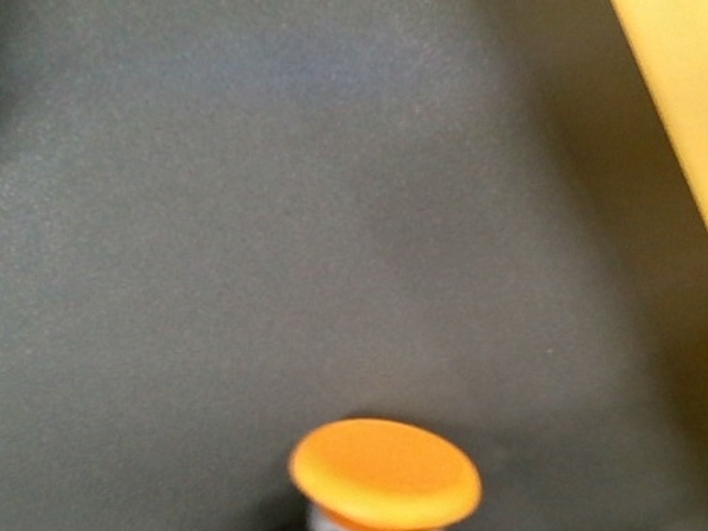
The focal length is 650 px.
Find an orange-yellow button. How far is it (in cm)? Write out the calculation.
Location: (390, 479)
Endpoints: (292, 477), (477, 477)
Span in the image = 477 - 292 = 185 px
Actual span ≈ 3.8 cm
Depth = focal length × actual span / span in the image = 650 × 3.8 / 185 = 13.4 cm
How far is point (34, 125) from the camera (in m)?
0.132
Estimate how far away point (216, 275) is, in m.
0.143
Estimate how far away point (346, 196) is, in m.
0.141
